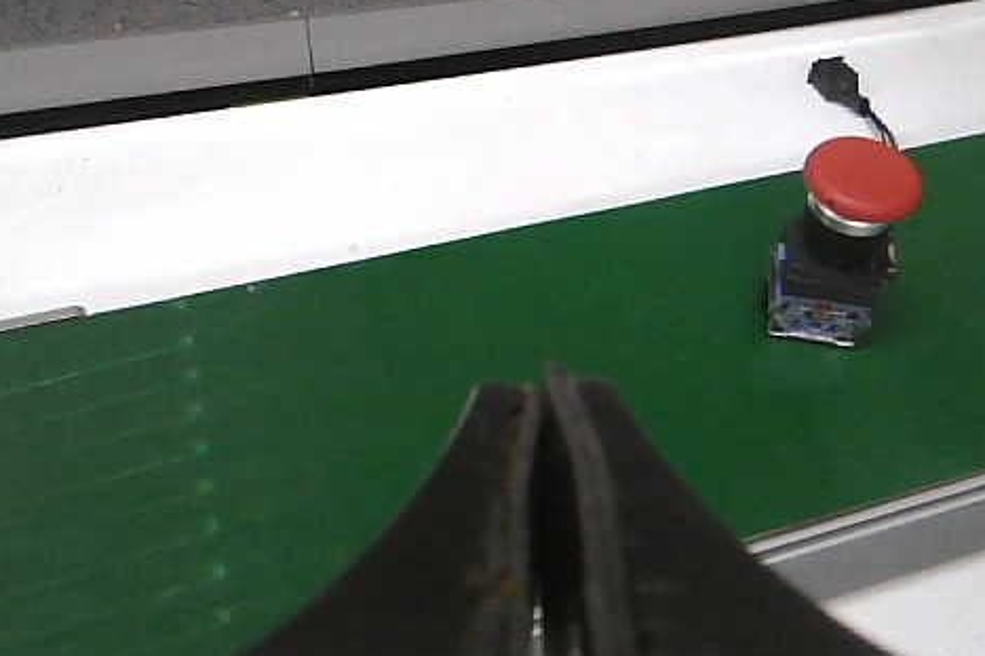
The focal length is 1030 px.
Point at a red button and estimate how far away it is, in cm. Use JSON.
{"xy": [859, 176], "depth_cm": 33.7}
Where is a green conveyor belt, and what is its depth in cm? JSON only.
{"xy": [104, 496], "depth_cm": 32.7}
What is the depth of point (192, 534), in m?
0.320
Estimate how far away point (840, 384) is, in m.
0.369
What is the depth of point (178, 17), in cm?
50.9
